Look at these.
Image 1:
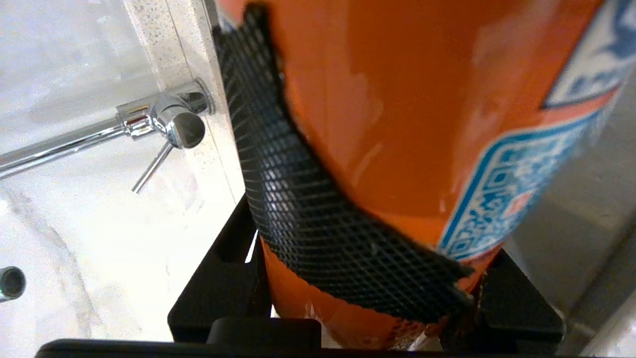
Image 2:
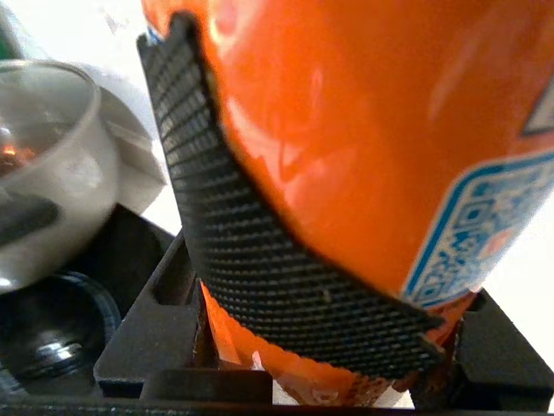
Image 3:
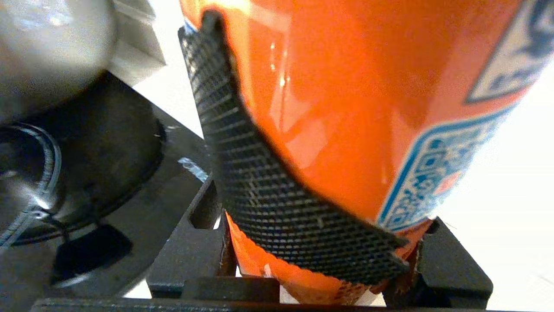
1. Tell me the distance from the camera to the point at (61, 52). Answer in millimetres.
Depth: 233 mm.
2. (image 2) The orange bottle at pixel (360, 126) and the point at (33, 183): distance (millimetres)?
Around 304 mm, point to point.
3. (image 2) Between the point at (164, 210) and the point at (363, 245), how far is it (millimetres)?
It's about 378 mm.
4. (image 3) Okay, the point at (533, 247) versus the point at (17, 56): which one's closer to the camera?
The point at (533, 247).
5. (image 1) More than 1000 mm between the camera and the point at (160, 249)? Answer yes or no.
No.
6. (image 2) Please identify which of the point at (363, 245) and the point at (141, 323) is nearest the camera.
The nearer one is the point at (363, 245).
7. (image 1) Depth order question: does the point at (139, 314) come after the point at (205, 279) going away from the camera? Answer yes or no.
Yes.
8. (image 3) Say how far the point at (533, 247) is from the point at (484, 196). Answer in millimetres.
Approximately 33 mm.
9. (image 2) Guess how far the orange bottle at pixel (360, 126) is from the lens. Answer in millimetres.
That's 47 mm.
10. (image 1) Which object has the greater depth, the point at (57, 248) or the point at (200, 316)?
That would be the point at (57, 248).
